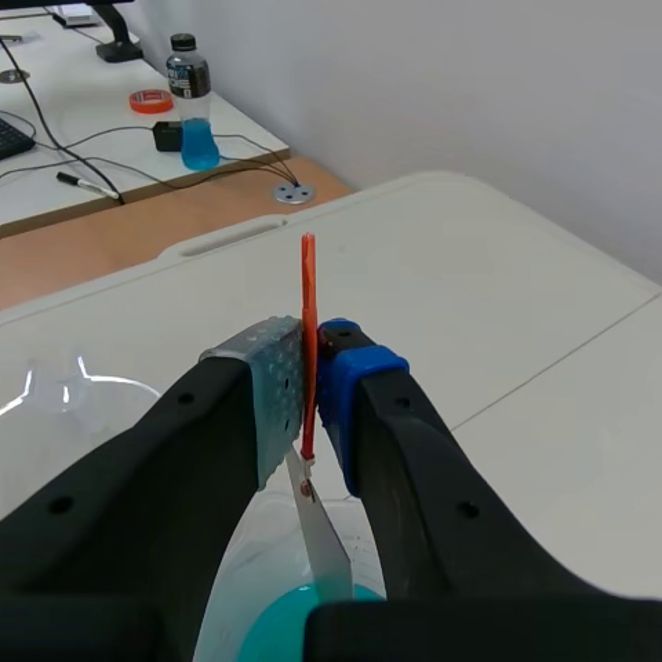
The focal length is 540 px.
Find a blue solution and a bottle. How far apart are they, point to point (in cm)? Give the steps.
Blue solution: pixel (199, 151), depth ≈ 96.6 cm
Bottle: pixel (186, 68), depth ≈ 85.9 cm
Offset in the image plane ≈ 10.0 cm
Depth offset = 96.6 - 85.9 = 10.7 cm
Distance = √(offset in the image plane² + depth offset²) = √(10.0² + 10.7²) = 14.6 cm
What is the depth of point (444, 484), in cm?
6.9
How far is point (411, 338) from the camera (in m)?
0.410
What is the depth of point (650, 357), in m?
0.414
